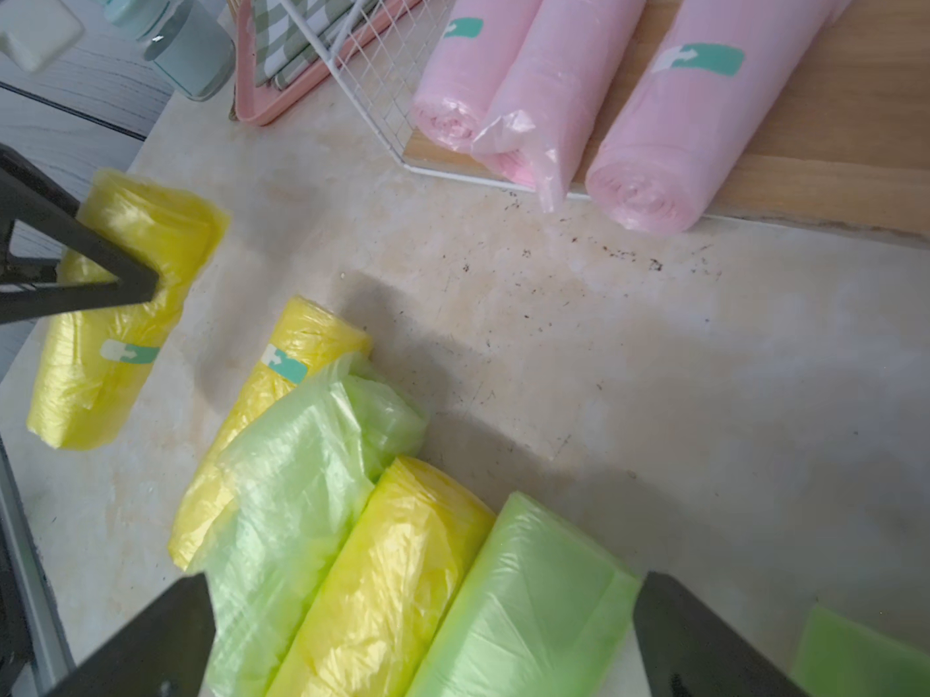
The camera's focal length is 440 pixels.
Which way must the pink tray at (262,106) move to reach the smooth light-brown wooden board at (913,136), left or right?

right

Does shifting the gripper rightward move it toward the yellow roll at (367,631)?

nope

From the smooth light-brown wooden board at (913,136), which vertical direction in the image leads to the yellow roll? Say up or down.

down

